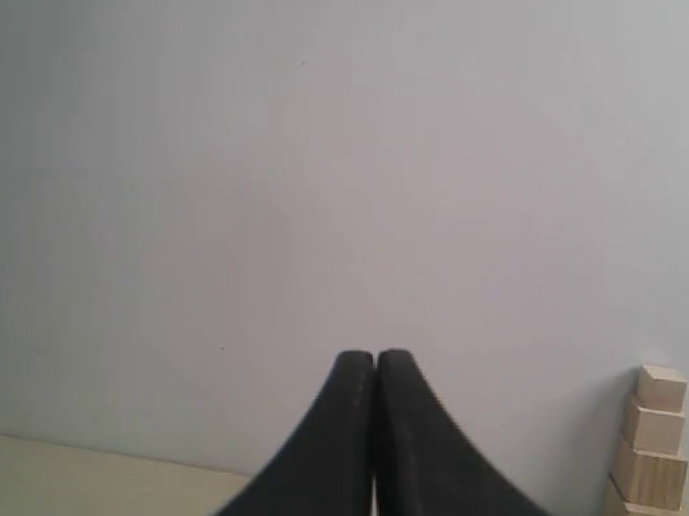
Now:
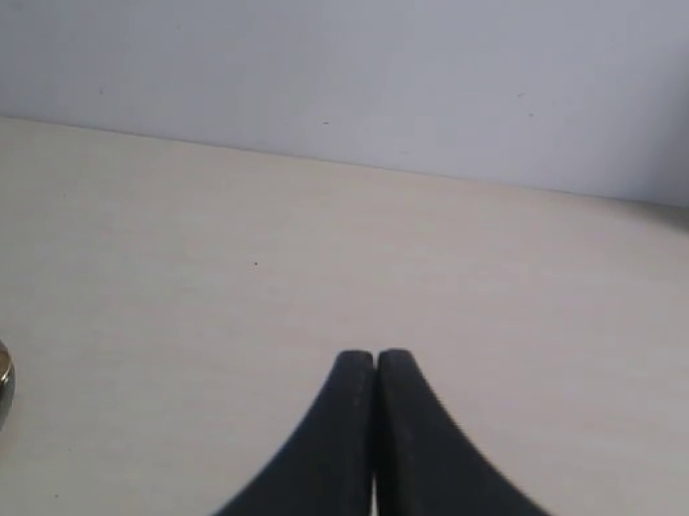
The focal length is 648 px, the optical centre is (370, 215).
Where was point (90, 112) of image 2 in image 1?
[86, 435]
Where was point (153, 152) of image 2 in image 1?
[136, 477]
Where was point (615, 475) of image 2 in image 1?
out of view
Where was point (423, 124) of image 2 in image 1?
hidden
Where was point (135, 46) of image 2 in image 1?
[133, 385]
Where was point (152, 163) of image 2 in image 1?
[135, 491]
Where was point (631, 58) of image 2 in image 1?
[522, 410]
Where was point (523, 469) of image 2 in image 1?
out of view
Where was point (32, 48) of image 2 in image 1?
[47, 382]
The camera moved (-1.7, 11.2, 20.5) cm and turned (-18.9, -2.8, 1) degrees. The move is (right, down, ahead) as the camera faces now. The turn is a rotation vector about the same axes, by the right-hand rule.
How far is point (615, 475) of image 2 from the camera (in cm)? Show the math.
In image 1: out of view, so can't triangulate
Depth by eye ≈ 35.9 cm
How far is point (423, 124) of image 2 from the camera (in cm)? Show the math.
In image 1: hidden, so can't triangulate
Depth by eye ≈ 67.0 cm
